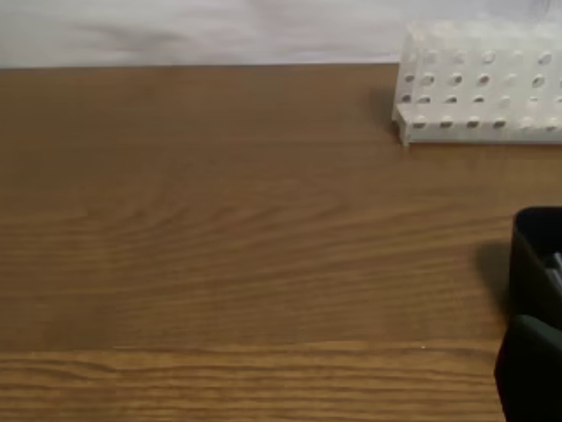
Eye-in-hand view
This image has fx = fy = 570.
sideways offset the pale rack @ (503, 83) vs gripper
Report lengths in millimetres. Number only. Use signs: + is right.
Answer: +217
Please report the distance between the lens and the pale rack @ (503, 83). Report lengths in millimetres. Number only.
Answer: 451
